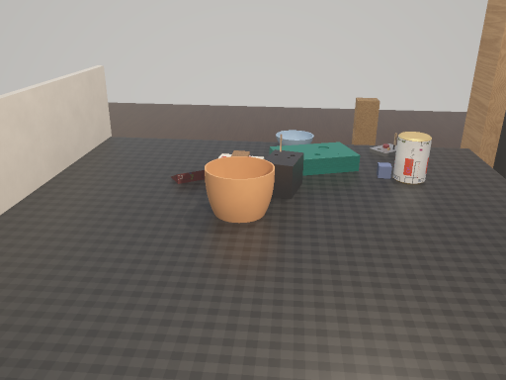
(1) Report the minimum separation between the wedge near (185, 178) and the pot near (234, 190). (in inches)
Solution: 5
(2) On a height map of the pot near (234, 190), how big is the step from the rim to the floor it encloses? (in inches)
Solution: 4
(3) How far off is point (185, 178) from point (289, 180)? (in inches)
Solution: 10
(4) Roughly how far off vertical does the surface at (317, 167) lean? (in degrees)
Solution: 0
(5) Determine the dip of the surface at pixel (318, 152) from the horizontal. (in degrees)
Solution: 2
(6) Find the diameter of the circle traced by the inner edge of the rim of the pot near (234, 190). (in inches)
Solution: 5
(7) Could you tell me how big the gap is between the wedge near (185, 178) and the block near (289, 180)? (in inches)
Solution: 6
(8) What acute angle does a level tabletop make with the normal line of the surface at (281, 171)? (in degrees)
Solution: 0
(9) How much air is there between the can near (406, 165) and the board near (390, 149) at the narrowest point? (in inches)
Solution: 5
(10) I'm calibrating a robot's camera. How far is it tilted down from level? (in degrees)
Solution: 22
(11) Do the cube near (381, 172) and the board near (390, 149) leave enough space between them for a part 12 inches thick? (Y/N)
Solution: N
